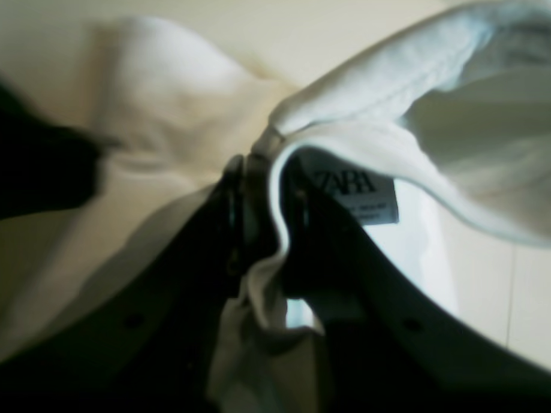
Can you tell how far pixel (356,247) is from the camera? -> The depth is 7.6 centimetres.
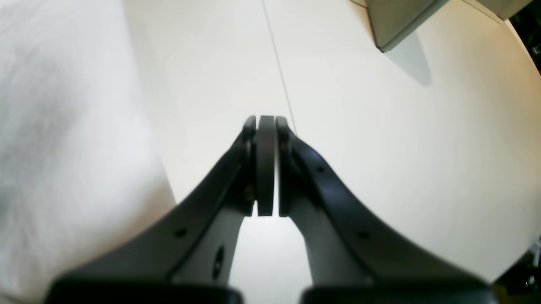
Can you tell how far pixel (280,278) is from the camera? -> The depth is 20.4 centimetres.
